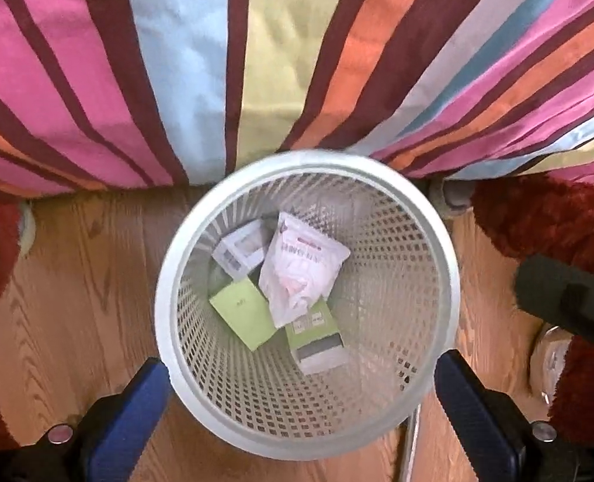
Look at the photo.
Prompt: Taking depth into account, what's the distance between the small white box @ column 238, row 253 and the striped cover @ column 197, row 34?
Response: 30.0 centimeters.

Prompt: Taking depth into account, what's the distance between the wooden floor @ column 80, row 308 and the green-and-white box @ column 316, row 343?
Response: 30.8 centimeters.

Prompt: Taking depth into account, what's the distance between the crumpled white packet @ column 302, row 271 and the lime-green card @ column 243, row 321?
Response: 9.7 centimeters.

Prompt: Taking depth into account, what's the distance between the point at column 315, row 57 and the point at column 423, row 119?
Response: 8.1 centimeters.

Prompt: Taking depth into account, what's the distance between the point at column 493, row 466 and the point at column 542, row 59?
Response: 16.0 centimeters.

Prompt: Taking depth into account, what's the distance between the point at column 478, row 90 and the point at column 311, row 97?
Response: 8.3 centimeters.

